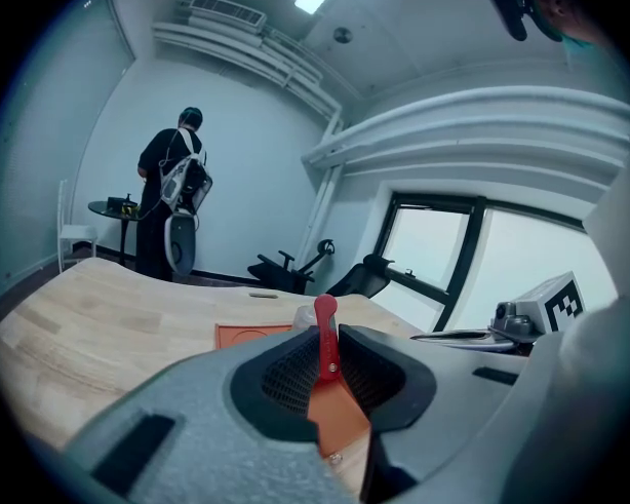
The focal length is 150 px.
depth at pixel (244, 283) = 2.0 m
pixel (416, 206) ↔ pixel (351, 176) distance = 0.9 m
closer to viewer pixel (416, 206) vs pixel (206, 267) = pixel (416, 206)
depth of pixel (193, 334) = 0.3 m
